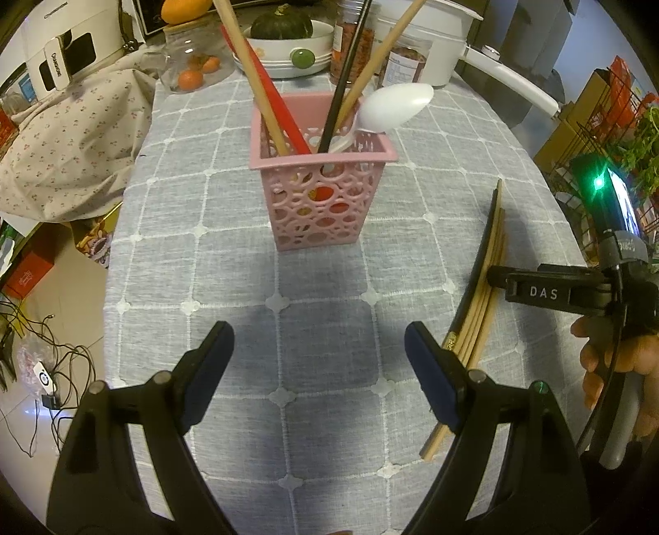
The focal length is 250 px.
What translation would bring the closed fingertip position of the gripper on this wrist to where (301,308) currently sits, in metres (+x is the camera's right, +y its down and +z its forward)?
(-0.012, 0.002, 0.055)

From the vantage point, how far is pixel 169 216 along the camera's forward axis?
0.697 feet

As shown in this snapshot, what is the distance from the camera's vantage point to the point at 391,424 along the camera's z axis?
0.15m

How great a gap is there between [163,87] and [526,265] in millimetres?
608

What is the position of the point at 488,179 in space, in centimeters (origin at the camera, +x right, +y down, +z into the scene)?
(21.6, -10.2, 25.7)

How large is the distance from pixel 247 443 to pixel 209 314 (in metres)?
0.10

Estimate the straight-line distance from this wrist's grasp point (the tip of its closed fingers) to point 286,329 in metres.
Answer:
0.06

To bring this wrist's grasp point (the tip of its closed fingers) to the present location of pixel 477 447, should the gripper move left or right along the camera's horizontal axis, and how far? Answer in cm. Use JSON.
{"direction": "right", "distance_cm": 4.1}

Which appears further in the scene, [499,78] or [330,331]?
[499,78]

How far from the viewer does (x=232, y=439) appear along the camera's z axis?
0.14 metres

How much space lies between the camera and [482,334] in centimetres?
17.3

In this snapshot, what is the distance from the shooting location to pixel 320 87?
314 mm

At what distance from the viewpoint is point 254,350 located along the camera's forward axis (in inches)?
6.71

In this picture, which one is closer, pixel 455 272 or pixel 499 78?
pixel 455 272

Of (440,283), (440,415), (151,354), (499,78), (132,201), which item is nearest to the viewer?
(440,415)

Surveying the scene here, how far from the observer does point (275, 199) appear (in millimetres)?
143

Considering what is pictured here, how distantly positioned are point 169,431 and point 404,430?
0.541 feet

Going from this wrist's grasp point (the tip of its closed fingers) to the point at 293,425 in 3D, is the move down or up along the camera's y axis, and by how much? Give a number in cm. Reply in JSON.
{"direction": "down", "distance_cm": 8.1}

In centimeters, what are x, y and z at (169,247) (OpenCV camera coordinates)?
(-13.4, -1.1, 20.0)

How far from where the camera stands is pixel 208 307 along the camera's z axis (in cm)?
18.2

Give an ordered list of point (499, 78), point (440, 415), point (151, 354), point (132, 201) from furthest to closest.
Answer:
point (499, 78) > point (132, 201) > point (151, 354) > point (440, 415)

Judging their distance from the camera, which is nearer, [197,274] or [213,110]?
[197,274]

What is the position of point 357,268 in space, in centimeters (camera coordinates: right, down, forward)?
(3.1, 0.8, 20.1)

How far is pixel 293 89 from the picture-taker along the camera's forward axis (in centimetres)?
30.6

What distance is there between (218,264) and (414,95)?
0.603ft

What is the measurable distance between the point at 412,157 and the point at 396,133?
0.04 m

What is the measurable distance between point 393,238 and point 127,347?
0.830 ft
